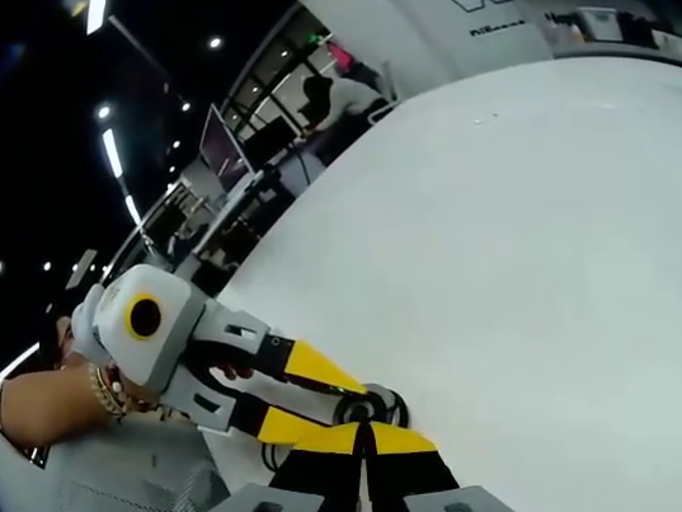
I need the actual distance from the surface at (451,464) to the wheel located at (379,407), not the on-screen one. I get 48 mm.
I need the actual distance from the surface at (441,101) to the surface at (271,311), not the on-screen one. I get 693 mm.
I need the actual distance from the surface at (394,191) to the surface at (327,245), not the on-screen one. I get 114 mm.
